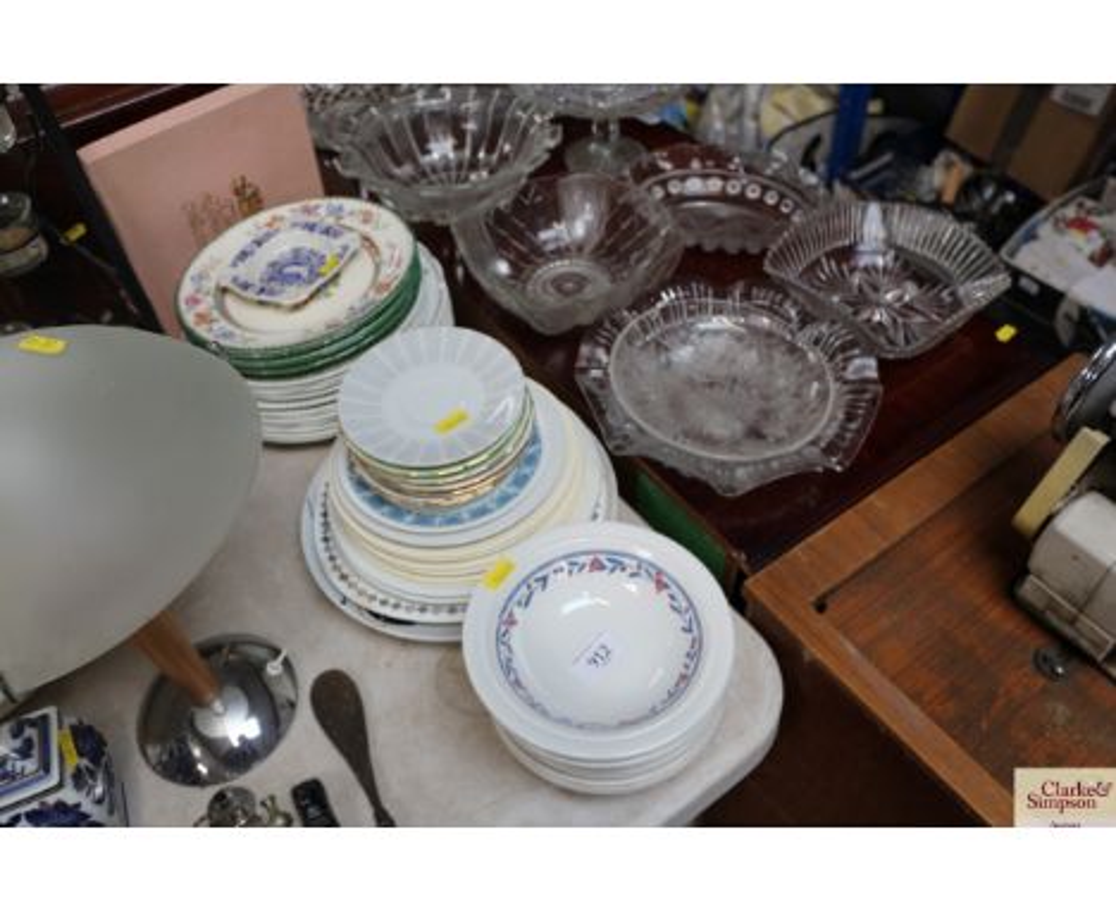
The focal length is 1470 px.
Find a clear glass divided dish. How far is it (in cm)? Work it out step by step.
Pixel: (728, 385)
Opposite edges: (578, 366), (878, 404)
Apparent size = sqrt((878 - 578)^2 + (404 - 366)^2) = 302 px
Real size ≈ 27.2 cm
Distance = focal length * real size / apparent size = 1470 * 27.2 / 302 = 132.4 cm
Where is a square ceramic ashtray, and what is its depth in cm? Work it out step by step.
Pixel: (289, 263)
Opposite edges: (222, 284), (358, 237)
Apparent size = sqrt((358 - 222)^2 + (284 - 237)^2) = 144 px
Real size ≈ 13.0 cm
Distance = focal length * real size / apparent size = 1470 * 13.0 / 144 = 132.7 cm
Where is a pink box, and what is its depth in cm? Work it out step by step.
Pixel: (201, 177)
Opposite edges: (120, 234), (301, 106)
Apparent size = sqrt((301 - 120)^2 + (234 - 106)^2) = 222 px
Real size ≈ 20.3 cm
Distance = focal length * real size / apparent size = 1470 * 20.3 / 222 = 134.4 cm
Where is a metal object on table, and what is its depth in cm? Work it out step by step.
Pixel: (349, 733)
Opposite edges: (325, 673), (385, 826)
Apparent size = sqrt((385 - 325)^2 + (826 - 673)^2) = 164 px
Real size ≈ 12.9 cm
Distance = focal length * real size / apparent size = 1470 * 12.9 / 164 = 115.6 cm
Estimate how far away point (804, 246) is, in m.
1.414
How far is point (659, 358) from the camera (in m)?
1.345
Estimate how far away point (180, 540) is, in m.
0.938
